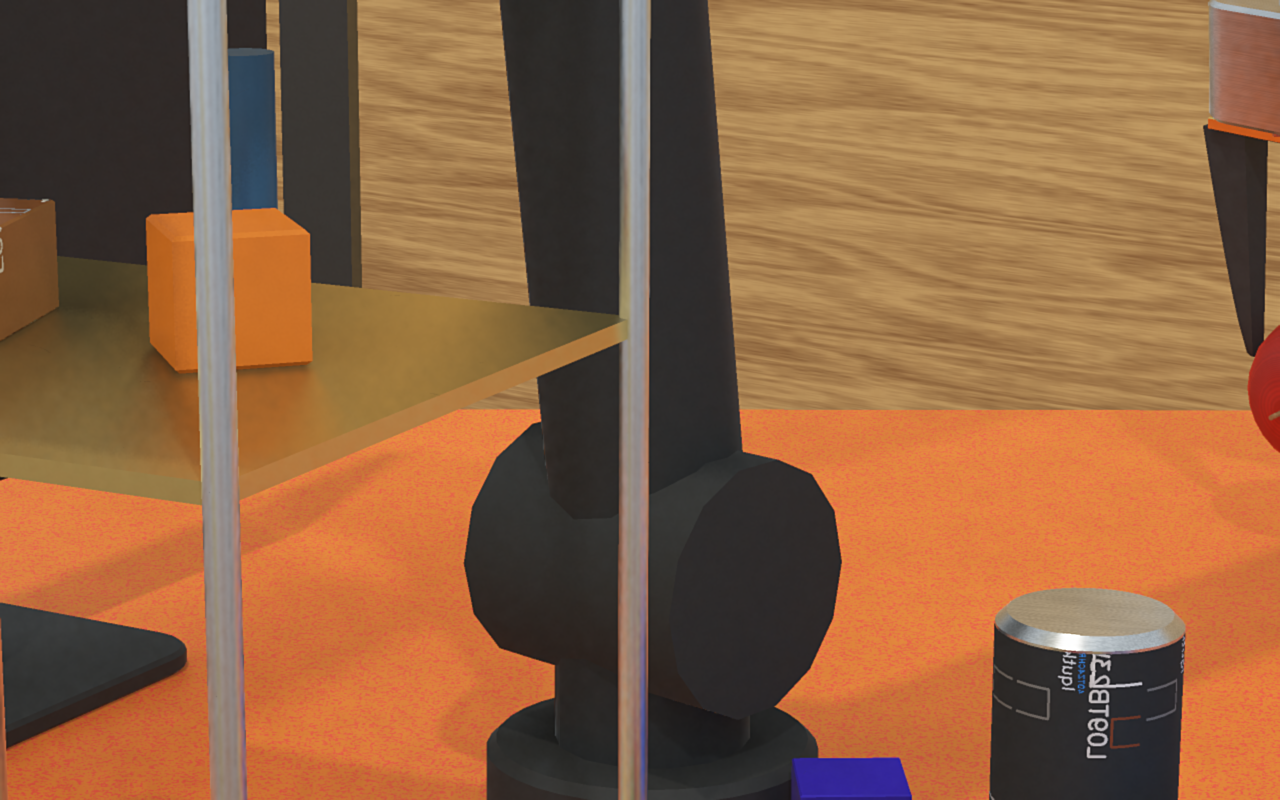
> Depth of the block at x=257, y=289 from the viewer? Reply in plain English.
The depth is 0.93 m.
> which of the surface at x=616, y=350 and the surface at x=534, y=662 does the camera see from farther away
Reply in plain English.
The farther one is the surface at x=534, y=662.
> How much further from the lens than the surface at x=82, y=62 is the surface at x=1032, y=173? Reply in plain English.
Estimated 2.37 m.
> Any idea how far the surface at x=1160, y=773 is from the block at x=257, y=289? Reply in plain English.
approx 0.37 m
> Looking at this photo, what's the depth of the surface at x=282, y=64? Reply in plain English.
It's roughly 2.87 m from the lens.
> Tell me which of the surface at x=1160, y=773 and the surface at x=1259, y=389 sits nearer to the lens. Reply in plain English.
Looks like the surface at x=1160, y=773.
